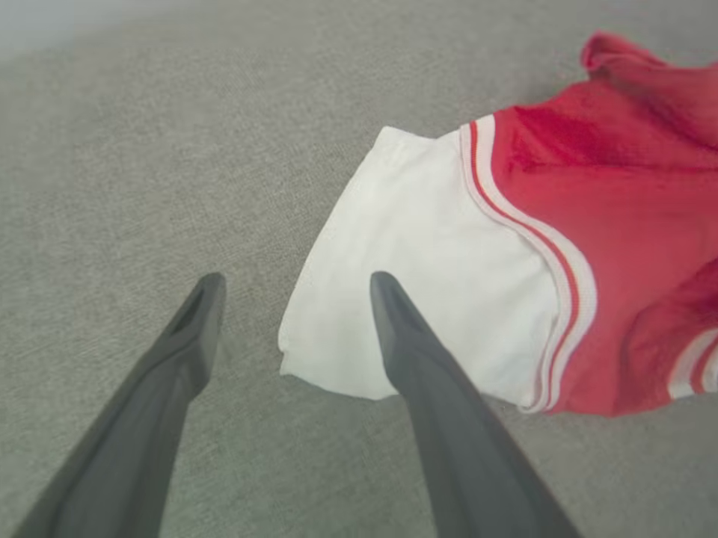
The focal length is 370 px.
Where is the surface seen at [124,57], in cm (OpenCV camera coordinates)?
(-15.4, -14.0, 21.6)

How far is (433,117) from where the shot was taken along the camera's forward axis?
0.220m

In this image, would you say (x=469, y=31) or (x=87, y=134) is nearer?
(x=87, y=134)

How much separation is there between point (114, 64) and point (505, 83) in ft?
0.835

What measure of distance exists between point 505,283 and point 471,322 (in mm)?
23

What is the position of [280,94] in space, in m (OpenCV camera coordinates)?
(-0.047, -0.106, 0.213)

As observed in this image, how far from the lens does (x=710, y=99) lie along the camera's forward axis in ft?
0.518

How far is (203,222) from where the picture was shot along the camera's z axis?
0.173 metres

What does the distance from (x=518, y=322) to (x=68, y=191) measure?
0.739 feet

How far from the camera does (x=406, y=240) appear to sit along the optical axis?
0.175m

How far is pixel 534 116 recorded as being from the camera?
194mm

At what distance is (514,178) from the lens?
193 mm

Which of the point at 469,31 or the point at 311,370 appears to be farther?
the point at 469,31

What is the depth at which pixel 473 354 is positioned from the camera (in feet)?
0.513

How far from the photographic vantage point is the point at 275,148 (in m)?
0.196

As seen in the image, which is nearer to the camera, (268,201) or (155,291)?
(155,291)

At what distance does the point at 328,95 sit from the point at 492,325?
0.158 meters

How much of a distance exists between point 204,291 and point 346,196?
11.0cm

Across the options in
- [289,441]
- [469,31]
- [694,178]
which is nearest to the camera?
[289,441]

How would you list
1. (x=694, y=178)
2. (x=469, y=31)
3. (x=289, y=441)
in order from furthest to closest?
(x=469, y=31), (x=694, y=178), (x=289, y=441)

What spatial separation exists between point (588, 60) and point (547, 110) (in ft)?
0.091

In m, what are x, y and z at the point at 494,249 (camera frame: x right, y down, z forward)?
(0.060, -0.009, 0.172)

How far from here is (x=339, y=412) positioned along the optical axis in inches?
6.01
